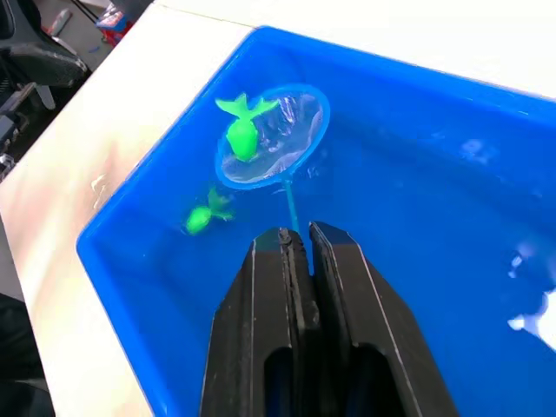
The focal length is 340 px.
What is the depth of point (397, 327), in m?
0.059
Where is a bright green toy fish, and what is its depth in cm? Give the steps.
Position in the image: (201, 215)
Edge pixels: (195, 234), (226, 198)
Apparent size = sqrt((226 - 195)**2 + (234 - 198)**2) = 48 px
Actual size ~ 3.5 cm
Distance = focal length * actual size / apparent size = 340 * 3.5 / 48 = 24.8 cm
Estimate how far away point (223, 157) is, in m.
0.202
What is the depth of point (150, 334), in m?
0.174
